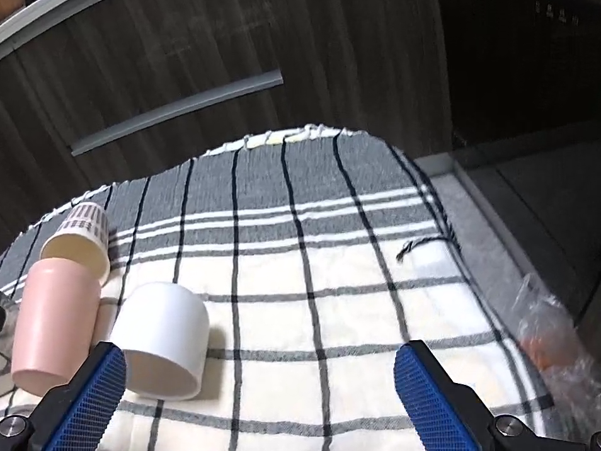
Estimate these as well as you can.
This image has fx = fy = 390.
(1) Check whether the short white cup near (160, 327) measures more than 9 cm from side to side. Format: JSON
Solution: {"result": false}
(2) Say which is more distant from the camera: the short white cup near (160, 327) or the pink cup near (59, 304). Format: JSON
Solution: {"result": "pink cup"}
